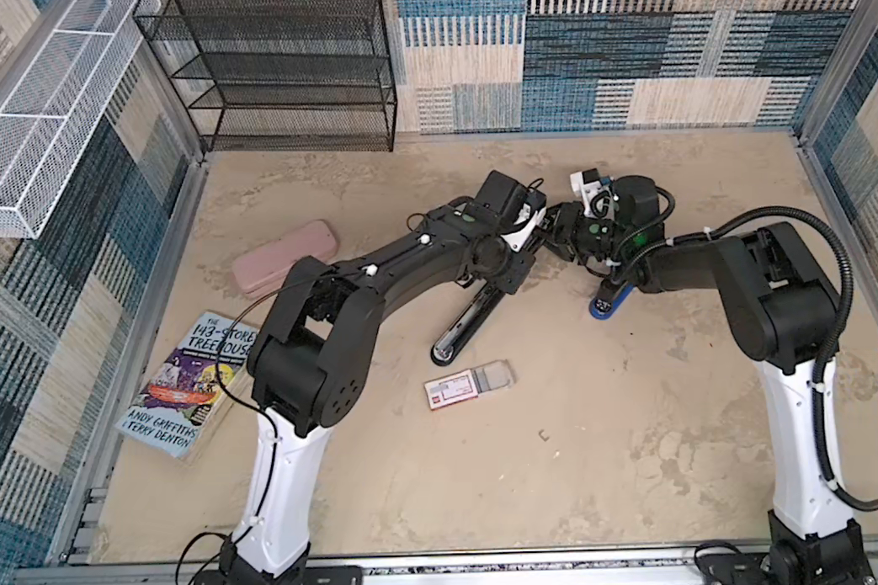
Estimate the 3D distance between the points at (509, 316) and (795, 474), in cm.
45.1
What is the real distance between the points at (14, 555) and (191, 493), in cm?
20.0
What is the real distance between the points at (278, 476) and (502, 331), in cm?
45.5
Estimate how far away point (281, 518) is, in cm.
60.8
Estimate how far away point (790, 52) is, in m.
1.159
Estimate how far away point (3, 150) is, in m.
0.722
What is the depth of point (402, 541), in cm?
78.9
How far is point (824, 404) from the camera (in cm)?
63.3
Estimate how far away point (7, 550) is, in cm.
75.6
